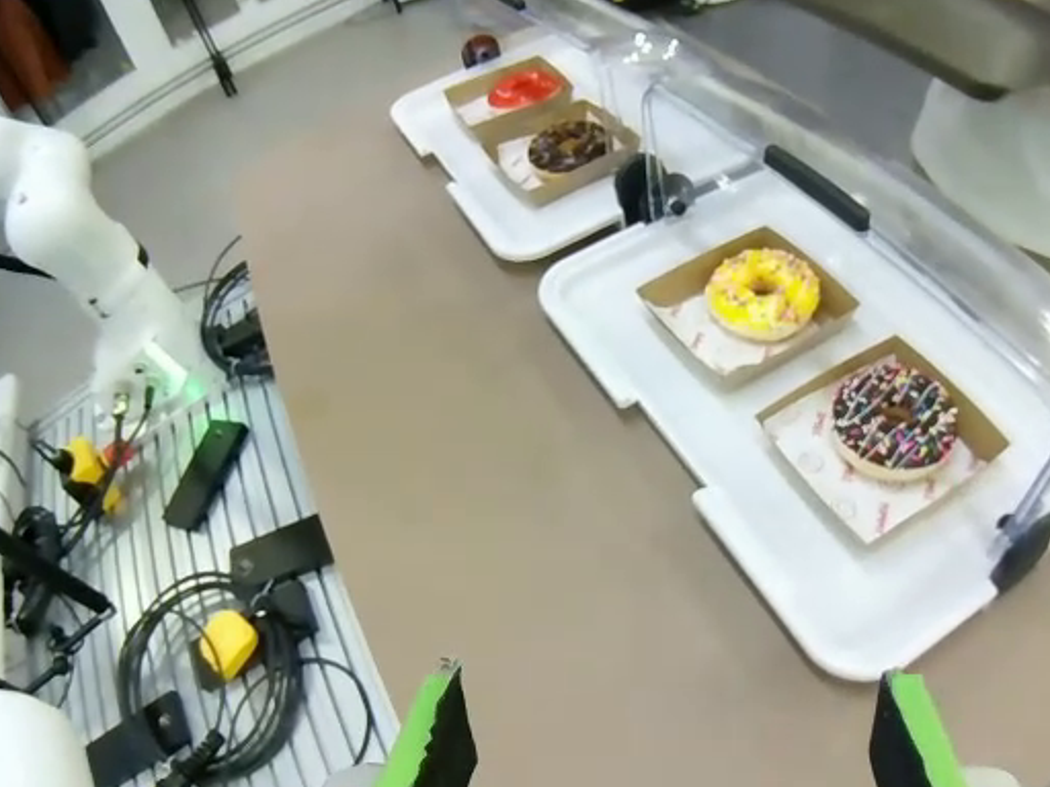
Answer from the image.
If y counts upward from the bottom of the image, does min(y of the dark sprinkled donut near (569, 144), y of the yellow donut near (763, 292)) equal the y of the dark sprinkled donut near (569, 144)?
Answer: No
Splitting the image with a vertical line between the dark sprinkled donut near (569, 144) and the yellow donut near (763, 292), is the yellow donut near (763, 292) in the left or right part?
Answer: Right
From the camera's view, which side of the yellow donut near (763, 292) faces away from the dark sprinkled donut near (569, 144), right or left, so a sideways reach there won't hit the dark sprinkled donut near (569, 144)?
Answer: Right
